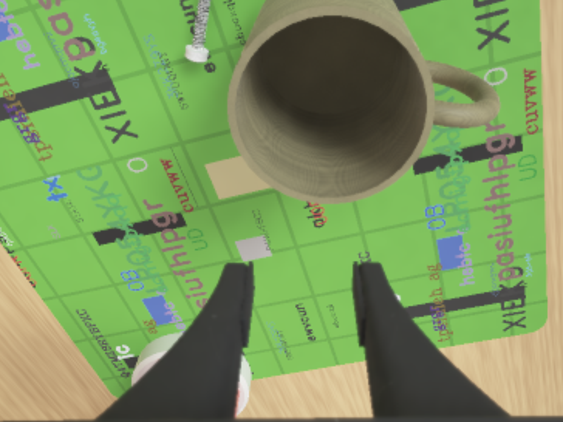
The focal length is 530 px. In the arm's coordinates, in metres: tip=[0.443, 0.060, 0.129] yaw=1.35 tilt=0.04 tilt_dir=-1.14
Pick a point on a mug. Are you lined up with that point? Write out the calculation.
Mug: at (341, 90)
Spot straight below the gripper: (312, 74)
Offset right in the image: about 0.015 m
Offset up in the image: about -0.008 m
Image right, in the arm's axes = (cos(yaw), sin(yaw)) = (cos(1.35), sin(1.35)) = (0.219, 0.976)
Image up, in the arm's axes = (-sin(yaw), cos(yaw)) = (-0.976, 0.219)
Move = offset right * image right + offset up * image up = 0.015 * (0.219, 0.976) + (-0.008) * (-0.976, 0.219) = (0.011, 0.013) m
Target = tip + move = (0.443, 0.060) + (0.011, 0.013) = (0.454, 0.073) m
Length of the move = sqrt(0.011^2 + 0.013^2) = 0.017 m
Lined up (within 0.02 m)? 0.017 < 0.02, so yes
